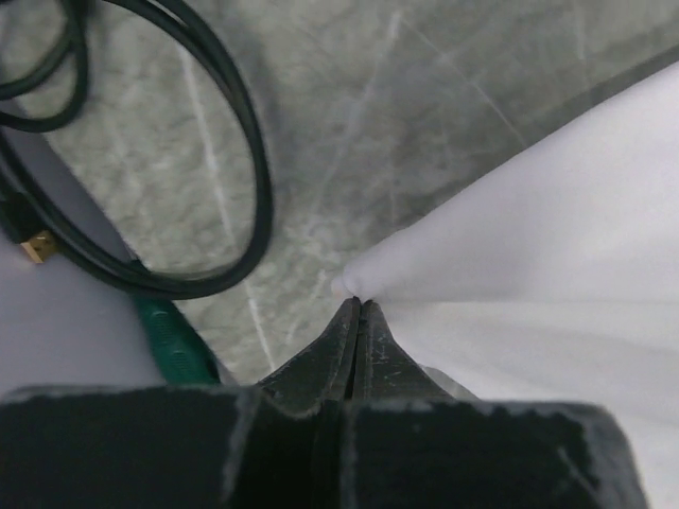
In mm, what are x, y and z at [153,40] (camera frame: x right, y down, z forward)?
(-70, -81, 181)

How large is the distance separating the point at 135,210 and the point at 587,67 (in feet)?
0.632

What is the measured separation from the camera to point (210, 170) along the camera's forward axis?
0.197 metres

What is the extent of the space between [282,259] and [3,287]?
11.7cm

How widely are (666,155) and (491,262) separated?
68mm

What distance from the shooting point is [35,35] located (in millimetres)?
192

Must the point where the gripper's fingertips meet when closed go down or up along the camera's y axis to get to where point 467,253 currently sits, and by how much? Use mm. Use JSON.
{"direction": "up", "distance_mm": 19}

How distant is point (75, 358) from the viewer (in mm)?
216

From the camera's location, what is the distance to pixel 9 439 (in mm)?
34

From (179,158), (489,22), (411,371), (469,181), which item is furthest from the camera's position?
(179,158)

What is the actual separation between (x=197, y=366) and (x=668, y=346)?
21.5cm

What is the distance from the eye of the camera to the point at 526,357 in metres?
0.183

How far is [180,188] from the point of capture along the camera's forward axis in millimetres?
205

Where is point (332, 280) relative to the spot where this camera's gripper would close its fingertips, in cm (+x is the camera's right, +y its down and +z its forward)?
(-1.1, -0.7, 5.5)

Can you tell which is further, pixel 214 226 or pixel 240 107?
pixel 214 226

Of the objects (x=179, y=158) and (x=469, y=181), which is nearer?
(x=469, y=181)

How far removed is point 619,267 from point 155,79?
0.190 meters

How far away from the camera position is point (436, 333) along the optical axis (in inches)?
7.48

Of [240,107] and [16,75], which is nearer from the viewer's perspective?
[240,107]

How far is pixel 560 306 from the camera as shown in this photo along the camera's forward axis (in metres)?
0.171

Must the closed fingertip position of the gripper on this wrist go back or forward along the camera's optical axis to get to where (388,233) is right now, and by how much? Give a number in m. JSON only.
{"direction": "forward", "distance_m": 0.039}

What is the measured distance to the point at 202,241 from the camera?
21.3 centimetres

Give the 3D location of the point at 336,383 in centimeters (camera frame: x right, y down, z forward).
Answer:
(0.0, 2.3, 8.2)

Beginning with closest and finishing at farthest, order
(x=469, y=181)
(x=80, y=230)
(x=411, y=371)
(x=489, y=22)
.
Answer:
(x=411, y=371)
(x=489, y=22)
(x=469, y=181)
(x=80, y=230)

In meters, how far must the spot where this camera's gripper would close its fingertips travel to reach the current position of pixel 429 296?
0.044

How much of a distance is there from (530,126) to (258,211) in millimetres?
106

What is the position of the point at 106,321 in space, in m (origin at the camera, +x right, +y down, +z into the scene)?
(-0.114, 0.033, 0.236)
